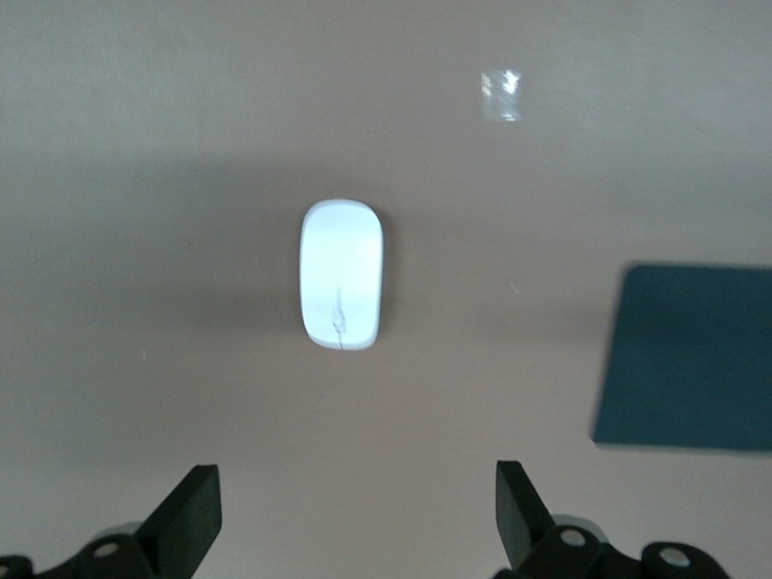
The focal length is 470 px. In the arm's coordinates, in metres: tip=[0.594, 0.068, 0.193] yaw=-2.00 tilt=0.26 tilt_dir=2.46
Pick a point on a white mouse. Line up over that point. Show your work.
White mouse: pixel (341, 235)
Where the gripper would land: (393, 286)
Offset right in the image ≈ -0.034 m
Offset up in the image ≈ 0.041 m
Image right, in the arm's axes = (cos(yaw), sin(yaw)) = (cos(-2.00), sin(-2.00)) = (-0.416, -0.909)
Image up, in the arm's axes = (-sin(yaw), cos(yaw)) = (0.909, -0.416)
Move = offset right × image right + offset up × image up = -0.034 × (-0.416, -0.909) + 0.041 × (0.909, -0.416) = (0.051, 0.014) m
Goal = tip + move = (0.594, 0.068) + (0.051, 0.014) = (0.645, 0.082) m
Distance to move = √(0.051² + 0.014²) = 0.053 m
Lined up already (within 0.02 m)? 0.053 ≥ 0.02, so no
